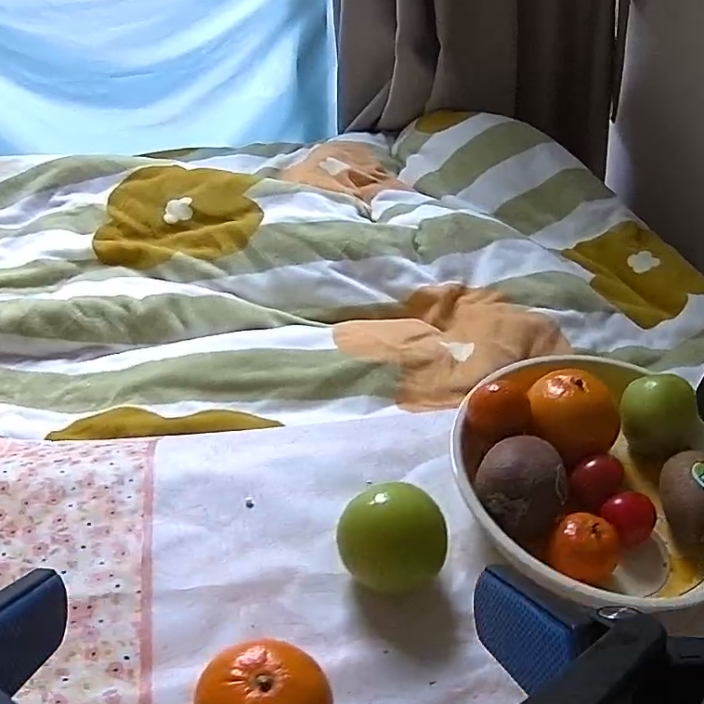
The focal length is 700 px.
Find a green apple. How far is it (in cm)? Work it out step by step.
Position in the image: (391, 527)
Opposite edges: (361, 493), (425, 583)
Span in pixels = sqrt((425 - 361)^2 + (583 - 493)^2) = 110 px
Real span ≈ 5.5 cm
Depth = focal length * real span / span in pixels = 700 * 5.5 / 110 = 35.0 cm
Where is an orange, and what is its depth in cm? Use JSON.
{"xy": [262, 698], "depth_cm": 26.2}
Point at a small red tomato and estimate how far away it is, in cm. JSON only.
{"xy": [629, 510], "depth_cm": 34.1}
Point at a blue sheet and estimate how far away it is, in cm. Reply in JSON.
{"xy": [123, 23], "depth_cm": 132.0}
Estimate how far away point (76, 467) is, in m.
0.43
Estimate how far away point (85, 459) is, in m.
0.44
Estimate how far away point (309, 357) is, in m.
0.78
